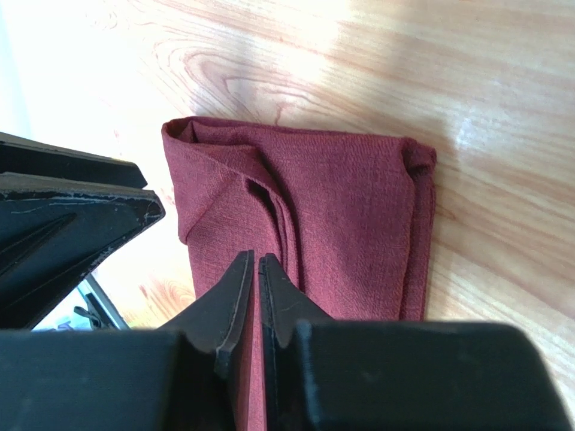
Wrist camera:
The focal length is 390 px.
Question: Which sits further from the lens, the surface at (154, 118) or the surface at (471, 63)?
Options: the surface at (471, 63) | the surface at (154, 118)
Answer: the surface at (154, 118)

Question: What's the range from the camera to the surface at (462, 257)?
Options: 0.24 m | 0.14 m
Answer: 0.14 m

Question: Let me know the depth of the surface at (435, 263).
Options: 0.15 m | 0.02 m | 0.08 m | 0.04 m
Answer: 0.15 m

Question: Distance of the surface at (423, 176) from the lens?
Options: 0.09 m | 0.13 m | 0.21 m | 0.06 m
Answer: 0.13 m

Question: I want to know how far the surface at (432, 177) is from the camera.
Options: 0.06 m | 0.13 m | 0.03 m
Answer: 0.13 m

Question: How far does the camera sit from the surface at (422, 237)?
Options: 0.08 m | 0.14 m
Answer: 0.14 m

